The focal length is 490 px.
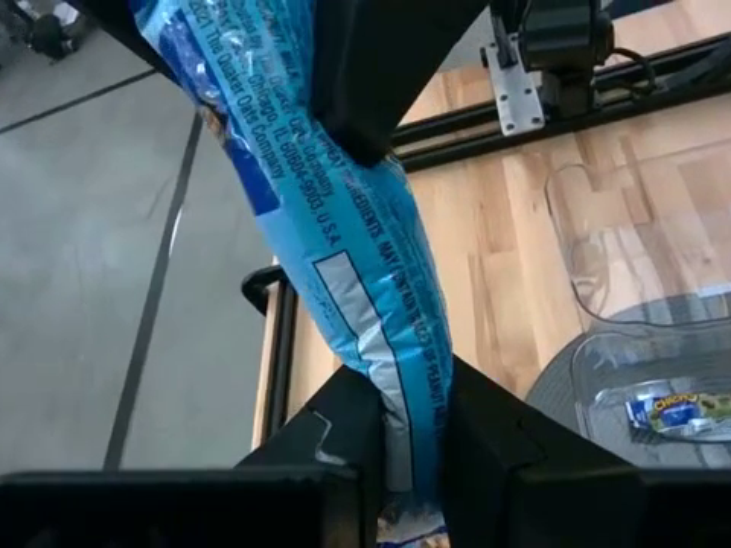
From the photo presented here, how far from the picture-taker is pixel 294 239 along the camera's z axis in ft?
0.24

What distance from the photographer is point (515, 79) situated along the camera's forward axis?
2.080 feet

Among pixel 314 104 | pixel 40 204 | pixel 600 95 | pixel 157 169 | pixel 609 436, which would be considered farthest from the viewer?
pixel 40 204

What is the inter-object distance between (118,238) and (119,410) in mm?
859

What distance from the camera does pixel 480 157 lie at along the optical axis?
632mm

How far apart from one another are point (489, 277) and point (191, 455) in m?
1.34

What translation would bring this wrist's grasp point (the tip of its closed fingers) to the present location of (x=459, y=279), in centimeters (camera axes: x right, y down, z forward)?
(9.6, -1.4, 44.5)

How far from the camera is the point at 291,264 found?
75 millimetres

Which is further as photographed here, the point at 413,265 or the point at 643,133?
the point at 643,133

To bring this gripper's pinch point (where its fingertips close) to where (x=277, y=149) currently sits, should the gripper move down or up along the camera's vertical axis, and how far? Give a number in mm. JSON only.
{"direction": "up", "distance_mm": 38}

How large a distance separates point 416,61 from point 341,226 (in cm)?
3.5

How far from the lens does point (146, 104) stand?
108.74 inches

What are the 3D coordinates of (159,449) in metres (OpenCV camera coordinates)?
(-0.680, 0.579, 1.599)

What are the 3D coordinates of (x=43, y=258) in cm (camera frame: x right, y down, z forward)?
(-158.5, -7.8, 238.1)

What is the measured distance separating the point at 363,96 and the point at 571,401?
1.442 feet

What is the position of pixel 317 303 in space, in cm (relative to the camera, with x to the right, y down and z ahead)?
(-0.8, 0.5, 7.7)

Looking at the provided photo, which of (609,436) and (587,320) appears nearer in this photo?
(609,436)

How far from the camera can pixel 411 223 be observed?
79 mm

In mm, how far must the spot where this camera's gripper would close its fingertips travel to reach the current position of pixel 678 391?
409

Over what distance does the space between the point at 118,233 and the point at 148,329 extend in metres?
0.63

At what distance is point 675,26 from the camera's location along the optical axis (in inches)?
24.38

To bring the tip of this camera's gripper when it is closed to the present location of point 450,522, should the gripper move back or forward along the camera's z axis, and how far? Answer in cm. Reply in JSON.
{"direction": "back", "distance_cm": 3.0}

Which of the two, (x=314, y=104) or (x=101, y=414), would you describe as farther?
(x=101, y=414)

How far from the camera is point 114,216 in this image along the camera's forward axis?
92.12 inches

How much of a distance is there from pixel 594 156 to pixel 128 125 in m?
2.76

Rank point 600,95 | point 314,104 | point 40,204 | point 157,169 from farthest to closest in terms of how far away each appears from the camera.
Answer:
point 40,204 → point 157,169 → point 600,95 → point 314,104

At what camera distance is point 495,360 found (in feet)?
1.62
